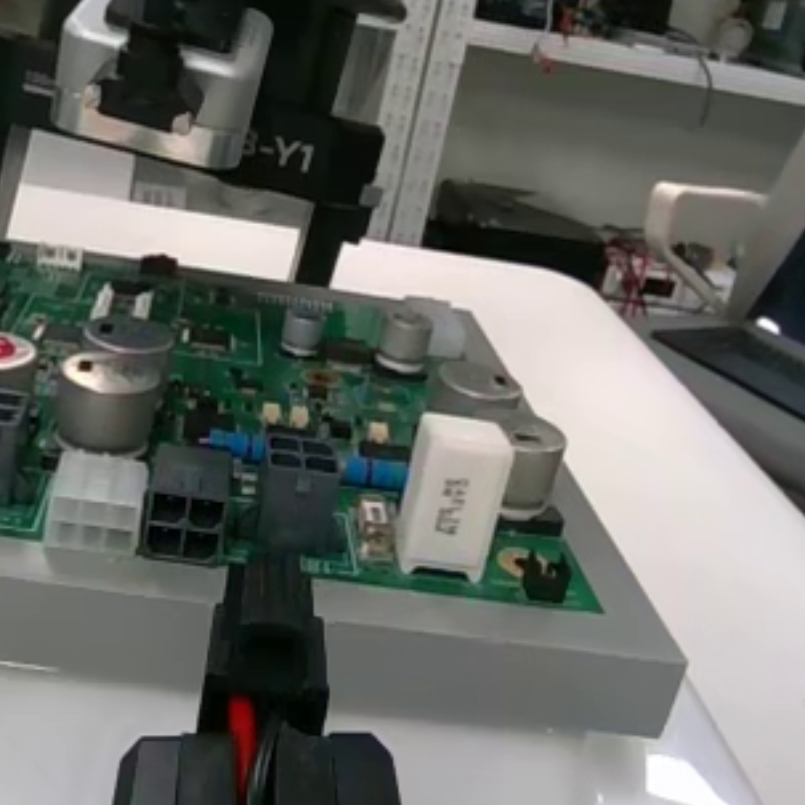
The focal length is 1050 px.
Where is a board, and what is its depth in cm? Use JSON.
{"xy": [134, 383], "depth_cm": 18.7}
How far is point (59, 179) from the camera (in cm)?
249.1
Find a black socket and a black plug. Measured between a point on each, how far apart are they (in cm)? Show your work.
Black socket: pixel (179, 511), depth ≈ 16.4 cm
Black plug: pixel (269, 646), depth ≈ 11.4 cm
Offset in the image plane ≈ 1.5 cm
Depth offset = 16.4 − 11.4 = 5.0 cm
Total distance = √(offset in the image plane² + depth offset²) = √(1.5² + 5.0²) = 5.2 cm
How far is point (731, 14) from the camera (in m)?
2.865
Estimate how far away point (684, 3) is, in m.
2.851
